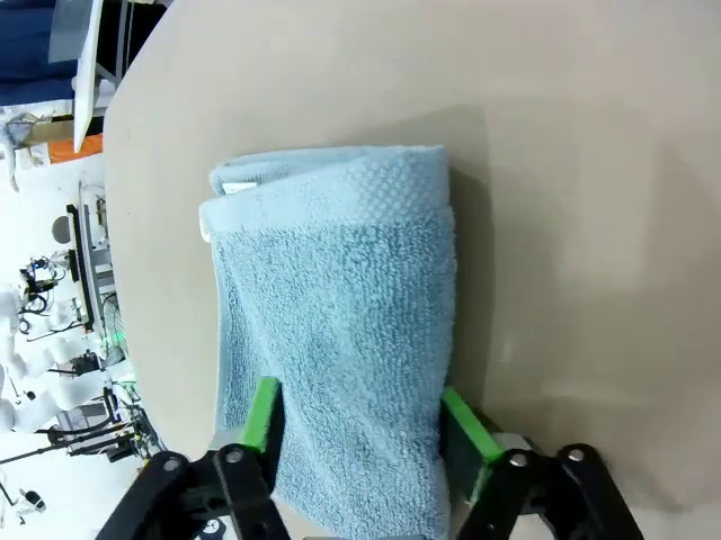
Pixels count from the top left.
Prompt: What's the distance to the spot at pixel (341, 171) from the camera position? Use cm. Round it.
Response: 12

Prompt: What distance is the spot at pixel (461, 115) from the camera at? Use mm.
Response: 117

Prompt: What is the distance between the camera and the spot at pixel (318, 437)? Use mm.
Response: 156

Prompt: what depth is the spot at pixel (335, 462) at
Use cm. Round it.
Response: 15

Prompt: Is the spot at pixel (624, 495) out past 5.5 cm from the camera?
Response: yes

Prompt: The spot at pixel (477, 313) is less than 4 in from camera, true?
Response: no

